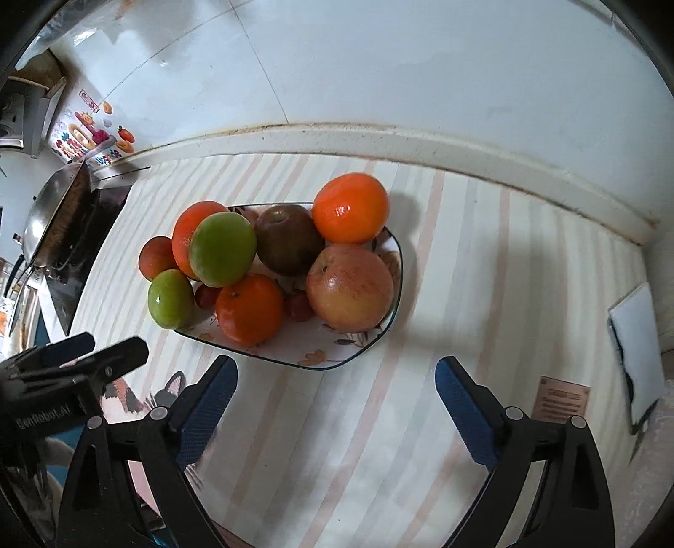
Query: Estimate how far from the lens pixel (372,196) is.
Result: ~190 millimeters
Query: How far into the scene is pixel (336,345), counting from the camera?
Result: ~215 millimeters
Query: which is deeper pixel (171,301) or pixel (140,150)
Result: pixel (140,150)
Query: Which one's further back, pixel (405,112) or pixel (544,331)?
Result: pixel (405,112)
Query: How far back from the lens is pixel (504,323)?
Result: ~203 millimeters
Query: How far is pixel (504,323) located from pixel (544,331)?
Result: ~47 millimeters
